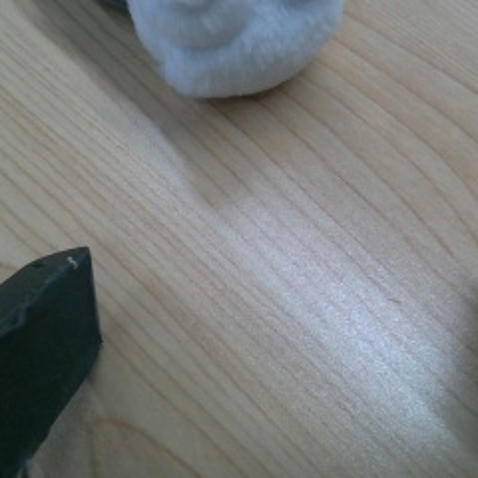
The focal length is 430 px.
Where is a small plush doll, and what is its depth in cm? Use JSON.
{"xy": [230, 46], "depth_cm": 9.8}
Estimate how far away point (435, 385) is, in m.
0.095
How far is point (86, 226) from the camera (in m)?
0.112
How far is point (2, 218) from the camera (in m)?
0.113
